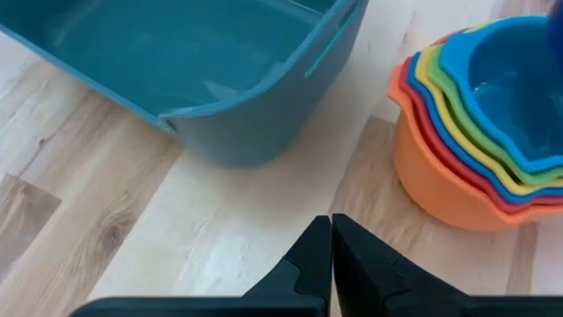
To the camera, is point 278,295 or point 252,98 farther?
point 252,98

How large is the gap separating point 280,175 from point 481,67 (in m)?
0.11

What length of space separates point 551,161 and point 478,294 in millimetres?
85

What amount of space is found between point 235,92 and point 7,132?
0.14 meters

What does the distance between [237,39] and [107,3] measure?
10.2 centimetres

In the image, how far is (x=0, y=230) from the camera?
0.597 ft

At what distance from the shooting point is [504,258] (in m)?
0.16

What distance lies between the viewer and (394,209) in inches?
6.90

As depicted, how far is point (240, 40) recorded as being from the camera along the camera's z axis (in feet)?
0.74

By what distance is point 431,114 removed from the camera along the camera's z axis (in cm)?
12.5

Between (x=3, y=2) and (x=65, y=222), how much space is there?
0.439ft

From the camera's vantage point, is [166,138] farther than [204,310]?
Yes

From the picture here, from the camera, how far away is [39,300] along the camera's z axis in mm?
165

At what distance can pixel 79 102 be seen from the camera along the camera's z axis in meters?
0.22

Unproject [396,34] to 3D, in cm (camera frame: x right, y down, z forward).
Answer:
(8.0, -8.6, 23.2)

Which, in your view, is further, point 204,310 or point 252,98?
point 252,98

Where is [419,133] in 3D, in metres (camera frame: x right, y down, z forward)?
(0.054, -0.010, 0.130)

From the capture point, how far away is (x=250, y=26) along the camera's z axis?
0.754ft

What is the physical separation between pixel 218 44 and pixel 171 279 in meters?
0.15

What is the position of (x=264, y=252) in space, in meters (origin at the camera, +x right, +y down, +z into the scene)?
(-0.008, 0.047, 0.169)

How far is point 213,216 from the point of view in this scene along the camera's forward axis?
17.9 cm

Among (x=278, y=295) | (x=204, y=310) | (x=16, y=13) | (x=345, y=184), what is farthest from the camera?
(x=16, y=13)

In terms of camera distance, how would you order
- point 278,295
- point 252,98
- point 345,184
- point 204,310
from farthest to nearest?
point 345,184 → point 252,98 → point 278,295 → point 204,310
